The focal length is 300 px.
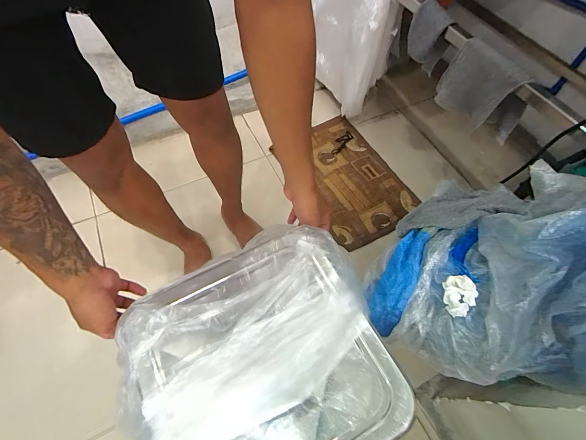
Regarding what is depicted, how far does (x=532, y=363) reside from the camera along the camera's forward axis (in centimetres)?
46.4

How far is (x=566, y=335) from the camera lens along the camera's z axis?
0.405 meters

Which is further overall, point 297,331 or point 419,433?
point 419,433

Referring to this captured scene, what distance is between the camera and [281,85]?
344 mm

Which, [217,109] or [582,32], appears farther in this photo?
[582,32]

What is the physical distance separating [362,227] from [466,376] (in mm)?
579

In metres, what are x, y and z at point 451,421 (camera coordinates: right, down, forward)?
(0.367, 0.467, 0.697)

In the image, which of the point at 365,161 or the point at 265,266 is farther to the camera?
the point at 365,161

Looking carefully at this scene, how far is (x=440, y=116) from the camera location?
4.155 ft

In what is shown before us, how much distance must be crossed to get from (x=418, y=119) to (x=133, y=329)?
1.256m

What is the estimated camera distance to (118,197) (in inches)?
23.82

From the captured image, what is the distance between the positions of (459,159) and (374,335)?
103.4cm

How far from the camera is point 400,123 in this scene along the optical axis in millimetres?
1228

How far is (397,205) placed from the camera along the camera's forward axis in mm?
1011

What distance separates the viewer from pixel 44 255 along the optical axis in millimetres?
334

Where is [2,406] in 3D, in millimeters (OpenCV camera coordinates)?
(-685, 438, 709)

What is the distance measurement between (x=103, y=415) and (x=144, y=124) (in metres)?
0.897

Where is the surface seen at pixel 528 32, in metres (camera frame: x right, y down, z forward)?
(0.835, -0.667, 1.069)

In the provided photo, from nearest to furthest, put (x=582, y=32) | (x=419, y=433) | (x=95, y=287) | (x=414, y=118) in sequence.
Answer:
(x=95, y=287), (x=419, y=433), (x=582, y=32), (x=414, y=118)

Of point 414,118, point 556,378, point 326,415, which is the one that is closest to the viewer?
point 326,415

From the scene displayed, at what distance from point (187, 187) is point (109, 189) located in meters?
0.445

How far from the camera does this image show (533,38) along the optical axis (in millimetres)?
1056

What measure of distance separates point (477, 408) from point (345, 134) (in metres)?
0.922
